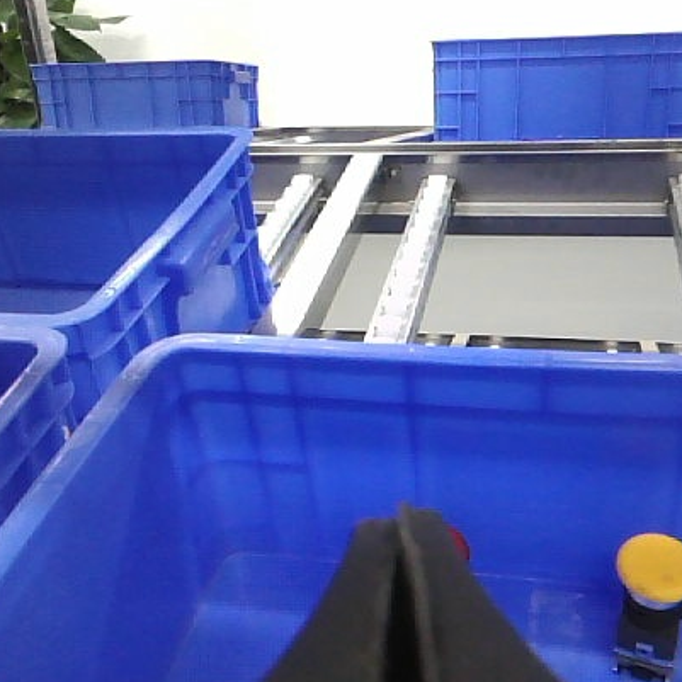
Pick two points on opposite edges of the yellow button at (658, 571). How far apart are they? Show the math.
Real span ≈ 3.4 cm
Edges: (658, 534), (658, 601)
Span in pixels = 601 − 534 = 67 px
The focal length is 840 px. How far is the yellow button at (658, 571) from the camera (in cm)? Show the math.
Distance = focal length × real span ÷ span in pixels = 840 × 3.4 ÷ 67 = 42.6 cm
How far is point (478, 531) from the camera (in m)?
0.485
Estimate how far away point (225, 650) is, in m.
0.478
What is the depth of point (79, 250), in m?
0.831
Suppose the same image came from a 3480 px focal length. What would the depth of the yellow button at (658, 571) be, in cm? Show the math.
Distance = focal length × real span ÷ span in pixels = 3480 × 3.4 ÷ 67 = 176.6 cm
